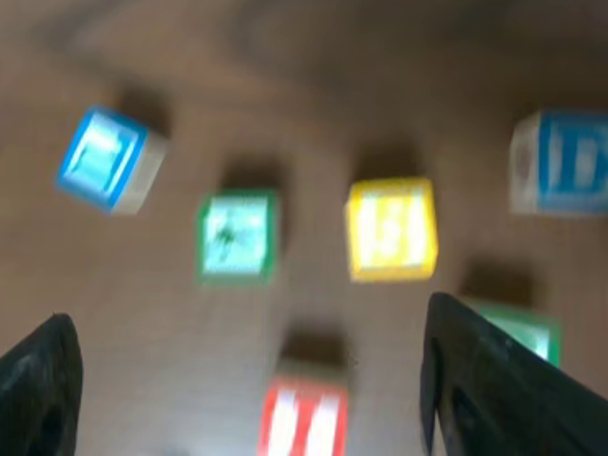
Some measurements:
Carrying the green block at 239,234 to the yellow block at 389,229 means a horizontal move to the right in the frame.
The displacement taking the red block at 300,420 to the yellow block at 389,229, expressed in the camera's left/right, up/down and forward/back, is 3 centimetres right, 7 centimetres up and 0 centimetres forward.
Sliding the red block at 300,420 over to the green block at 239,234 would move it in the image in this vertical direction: up.
